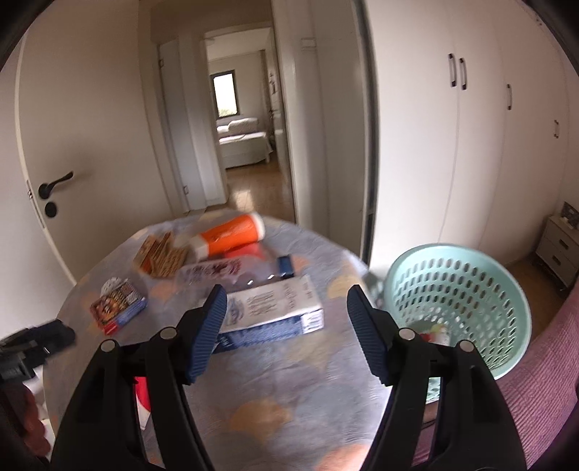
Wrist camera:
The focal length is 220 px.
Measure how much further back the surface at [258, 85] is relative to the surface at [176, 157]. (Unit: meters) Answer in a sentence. The camera's distance to the surface at [258, 85] is greater than its distance to the surface at [176, 157] by 2.117 m.
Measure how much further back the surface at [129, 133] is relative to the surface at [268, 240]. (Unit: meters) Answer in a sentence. The camera's distance to the surface at [129, 133] is greater than its distance to the surface at [268, 240] by 0.414 m.
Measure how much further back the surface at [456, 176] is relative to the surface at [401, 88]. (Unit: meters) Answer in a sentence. The camera's distance to the surface at [456, 176] is greater than its distance to the surface at [401, 88] by 0.179 m.
